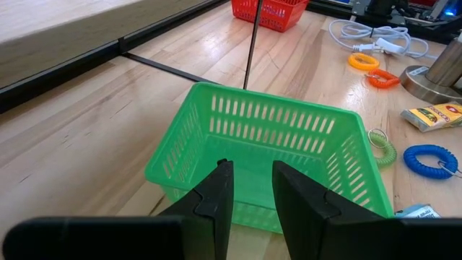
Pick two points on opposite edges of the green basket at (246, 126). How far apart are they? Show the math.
Physical span ≈ 15.7 cm
Edges: (161, 141), (382, 185)
Apparent span = √((382 - 161)² + (185 - 141)²) = 225 px
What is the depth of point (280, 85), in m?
0.343
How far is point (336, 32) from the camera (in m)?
0.531
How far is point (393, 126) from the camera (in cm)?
29.8
